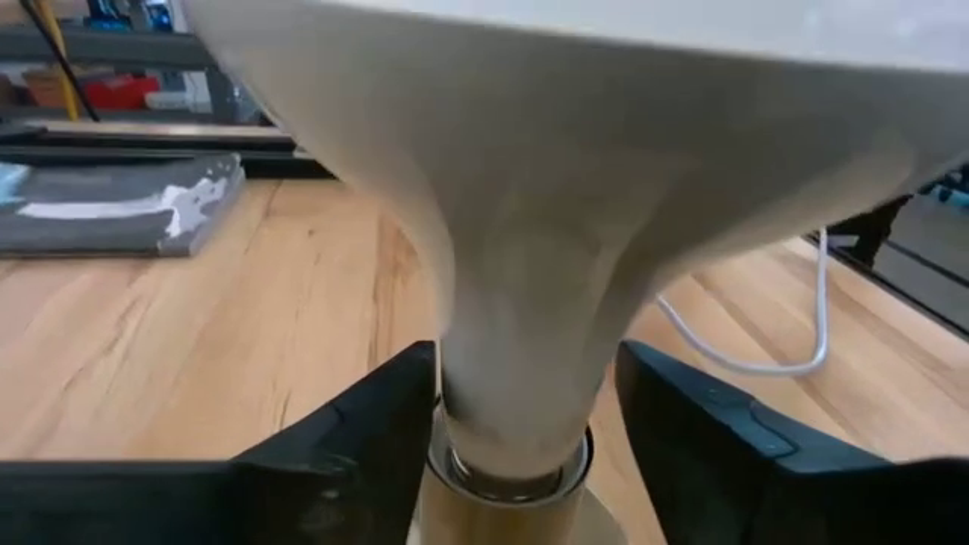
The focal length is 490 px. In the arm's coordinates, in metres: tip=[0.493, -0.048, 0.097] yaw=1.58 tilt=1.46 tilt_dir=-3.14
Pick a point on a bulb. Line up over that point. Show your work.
Bulb: at (580, 164)
Spot straight below the gripper: below the picture
Offset right in the picture ~ -0.003 m
Offset up in the picture ~ -0.041 m (measured parallel to the ground, though from here the point appears above the landing spot)
Picture right, in the arm's axes = (cos(yaw), sin(yaw)) = (cos(1.58), sin(1.58)) = (-0.009, 1.000)
Picture up, in the arm's axes = (-sin(yaw), cos(yaw)) = (-1.000, -0.009)
Move = offset right * picture right + offset up * picture up = -0.003 * (-0.009, 1.000) + (-0.041) * (-1.000, -0.009) = (0.041, -0.003) m
Target = tip + move = (0.493, -0.048) + (0.041, -0.003) = (0.534, -0.051) m
Length of the move = sqrt(0.041**2 + (-0.003)**2) = 0.041 m
Already lined up (within 0.02 m)? 0.041 >= 0.02, so no
